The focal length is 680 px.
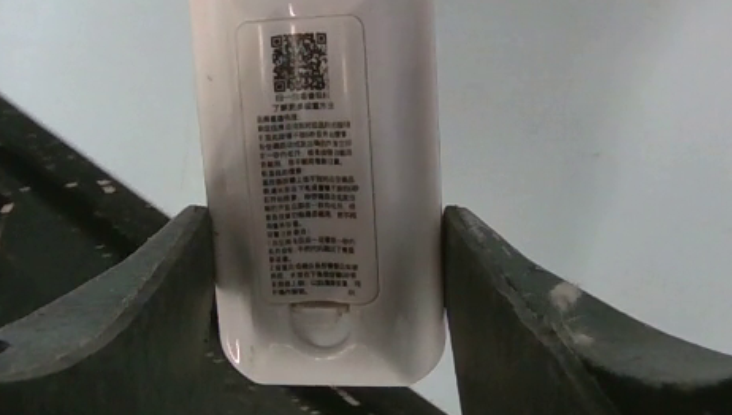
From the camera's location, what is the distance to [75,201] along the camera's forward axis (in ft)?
1.115

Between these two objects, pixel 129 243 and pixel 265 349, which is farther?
pixel 129 243

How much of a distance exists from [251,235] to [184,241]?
0.050 feet

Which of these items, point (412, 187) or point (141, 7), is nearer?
point (412, 187)

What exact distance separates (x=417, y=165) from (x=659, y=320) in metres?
0.142

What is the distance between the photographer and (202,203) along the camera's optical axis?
0.302m

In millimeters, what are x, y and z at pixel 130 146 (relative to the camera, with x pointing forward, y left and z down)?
(319, 113, -29)

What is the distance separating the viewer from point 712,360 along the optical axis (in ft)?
0.240

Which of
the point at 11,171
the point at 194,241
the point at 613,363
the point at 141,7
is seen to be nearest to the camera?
the point at 613,363

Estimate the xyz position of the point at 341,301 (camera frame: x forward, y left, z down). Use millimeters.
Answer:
(131, 5, 18)

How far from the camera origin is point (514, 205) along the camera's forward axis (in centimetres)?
24.8

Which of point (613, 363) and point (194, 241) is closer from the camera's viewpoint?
point (613, 363)

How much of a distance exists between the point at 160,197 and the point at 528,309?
0.821 feet

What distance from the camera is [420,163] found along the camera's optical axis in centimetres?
12.9

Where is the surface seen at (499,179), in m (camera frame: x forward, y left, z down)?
(0.249, -0.048, -0.011)

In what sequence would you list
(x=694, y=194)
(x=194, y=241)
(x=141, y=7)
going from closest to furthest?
(x=194, y=241) → (x=694, y=194) → (x=141, y=7)

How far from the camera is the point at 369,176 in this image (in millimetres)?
126

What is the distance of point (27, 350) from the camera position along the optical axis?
0.240ft

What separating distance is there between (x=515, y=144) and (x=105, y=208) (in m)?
0.202

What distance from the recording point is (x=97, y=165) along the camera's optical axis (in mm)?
331

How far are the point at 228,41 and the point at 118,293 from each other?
0.170 ft

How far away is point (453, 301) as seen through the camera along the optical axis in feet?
0.450
